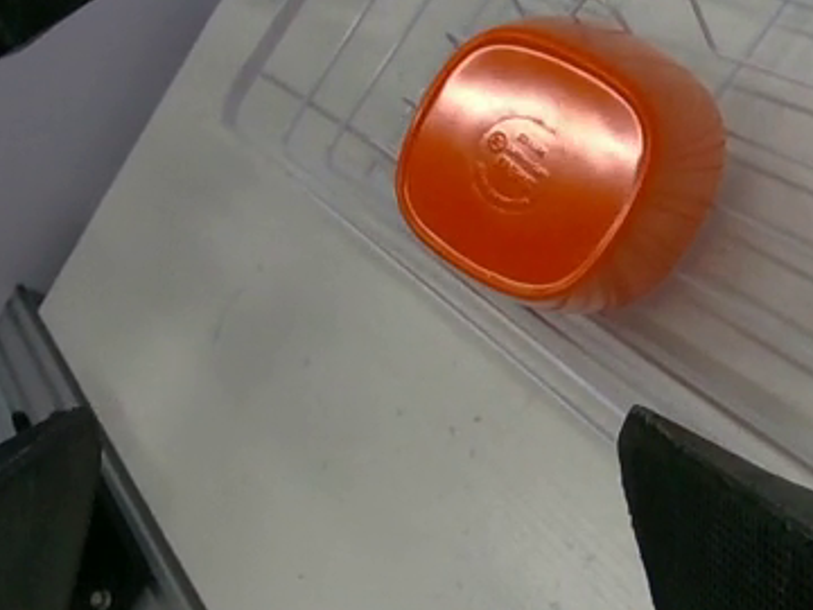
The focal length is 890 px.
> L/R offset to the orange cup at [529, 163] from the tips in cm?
Right: 5.7 centimetres.
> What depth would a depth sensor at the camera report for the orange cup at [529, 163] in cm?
29.3 centimetres.
